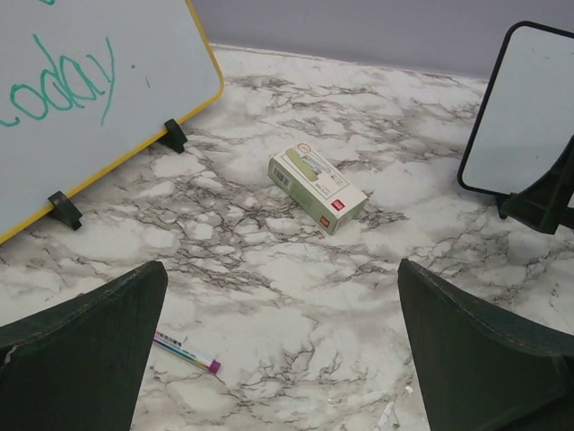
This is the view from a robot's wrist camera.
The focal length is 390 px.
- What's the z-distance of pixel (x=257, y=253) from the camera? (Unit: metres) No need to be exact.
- It's 0.42 m away.
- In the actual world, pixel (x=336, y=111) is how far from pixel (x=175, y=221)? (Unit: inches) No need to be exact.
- Roughly 12 in.
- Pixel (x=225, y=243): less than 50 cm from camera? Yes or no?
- Yes.
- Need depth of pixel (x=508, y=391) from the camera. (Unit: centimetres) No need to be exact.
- That's 7 cm.
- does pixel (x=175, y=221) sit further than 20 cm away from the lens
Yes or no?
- Yes.
